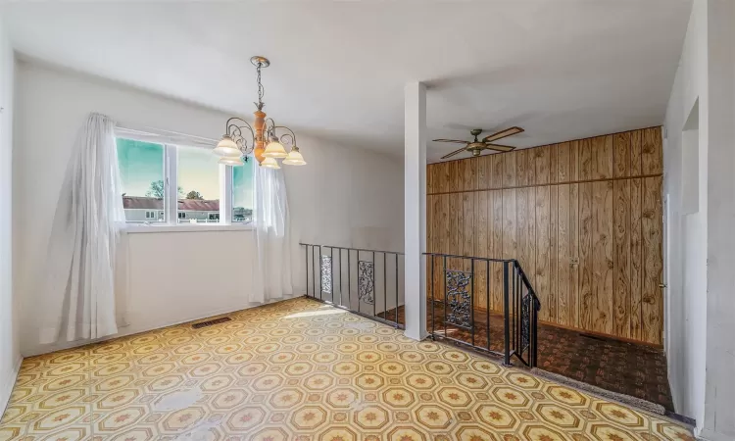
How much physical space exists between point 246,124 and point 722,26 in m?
4.23

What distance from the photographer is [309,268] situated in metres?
4.50

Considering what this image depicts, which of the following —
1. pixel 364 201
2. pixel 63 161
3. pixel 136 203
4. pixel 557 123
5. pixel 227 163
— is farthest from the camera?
pixel 364 201

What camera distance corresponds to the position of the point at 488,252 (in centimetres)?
566

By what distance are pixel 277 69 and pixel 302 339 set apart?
8.40 feet

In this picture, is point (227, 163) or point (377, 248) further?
point (377, 248)

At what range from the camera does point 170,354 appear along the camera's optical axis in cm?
254

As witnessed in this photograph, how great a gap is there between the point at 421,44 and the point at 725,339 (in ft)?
8.27

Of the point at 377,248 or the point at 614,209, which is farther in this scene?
the point at 377,248

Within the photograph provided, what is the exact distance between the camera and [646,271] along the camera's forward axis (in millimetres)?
4180

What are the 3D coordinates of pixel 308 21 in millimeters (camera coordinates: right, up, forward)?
(-406, 1366, 1942)

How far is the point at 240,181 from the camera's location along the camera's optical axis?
386 centimetres

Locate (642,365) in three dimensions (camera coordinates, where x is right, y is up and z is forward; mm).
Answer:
(3636, -1912, 3752)

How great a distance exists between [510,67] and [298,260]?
3.58m

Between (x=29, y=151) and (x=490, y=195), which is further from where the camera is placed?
(x=490, y=195)

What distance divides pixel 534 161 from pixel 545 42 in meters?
3.47

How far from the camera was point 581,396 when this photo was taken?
6.16 ft

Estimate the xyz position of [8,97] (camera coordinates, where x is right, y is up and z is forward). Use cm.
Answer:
(-261, 89, 206)

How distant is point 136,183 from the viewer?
3.10m

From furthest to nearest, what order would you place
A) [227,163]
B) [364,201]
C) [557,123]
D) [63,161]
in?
[364,201] → [557,123] → [63,161] → [227,163]

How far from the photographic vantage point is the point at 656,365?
3.74 m

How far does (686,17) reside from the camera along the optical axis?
1843 mm

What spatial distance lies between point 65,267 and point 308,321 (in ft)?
7.58
